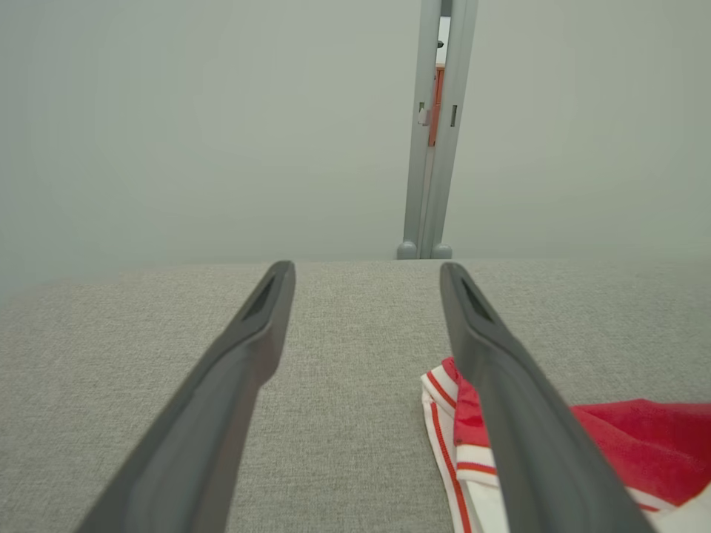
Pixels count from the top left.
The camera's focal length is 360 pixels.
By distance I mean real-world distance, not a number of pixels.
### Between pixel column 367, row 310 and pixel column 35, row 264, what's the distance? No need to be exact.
754 mm

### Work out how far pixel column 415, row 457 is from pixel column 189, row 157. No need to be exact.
603 mm

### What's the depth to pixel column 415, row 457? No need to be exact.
201 mm

